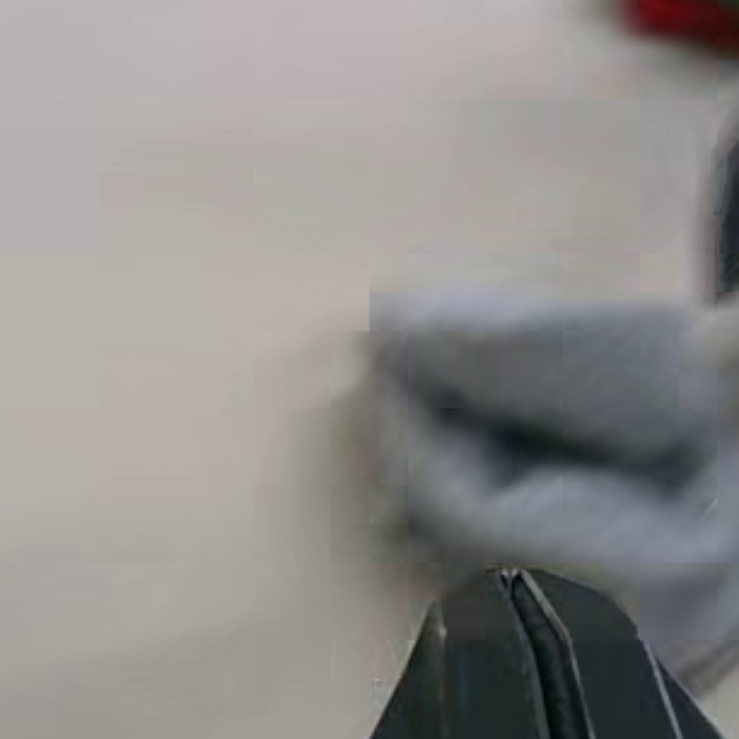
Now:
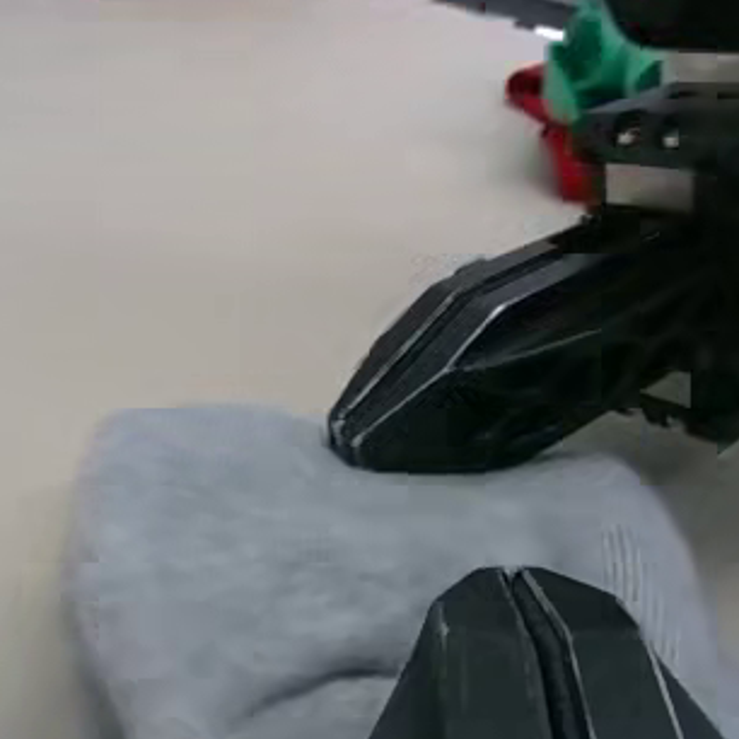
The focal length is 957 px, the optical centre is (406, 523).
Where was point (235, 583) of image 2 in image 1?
[472, 476]
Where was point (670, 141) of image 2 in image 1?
moved
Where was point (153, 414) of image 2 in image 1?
[375, 342]
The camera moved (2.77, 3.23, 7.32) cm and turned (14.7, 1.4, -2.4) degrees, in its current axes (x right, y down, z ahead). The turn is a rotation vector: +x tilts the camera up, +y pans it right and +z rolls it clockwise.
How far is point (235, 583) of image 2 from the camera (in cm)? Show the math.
In image 1: (472, 476)
Lens distortion: small
With the camera's turn undone = (472, 476) rotated by (-14.7, -1.4, 2.4) degrees = (446, 727)
Parallax in x = 446 - 235 = 211 px
Pixels from centre = 446 - 406 = 40 px
Depth = (focal length × move right - pixels from centre × move ahead) / parallax = (957 × 2.77 - 40 × 7.32) / 211 = (2650.89 - 292.8) / 211 = 2358.09 / 211 = 11.2 cm
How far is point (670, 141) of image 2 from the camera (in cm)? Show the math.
In image 1: it moved, so can't triangulate
Estimated depth ≈ 16.4 cm
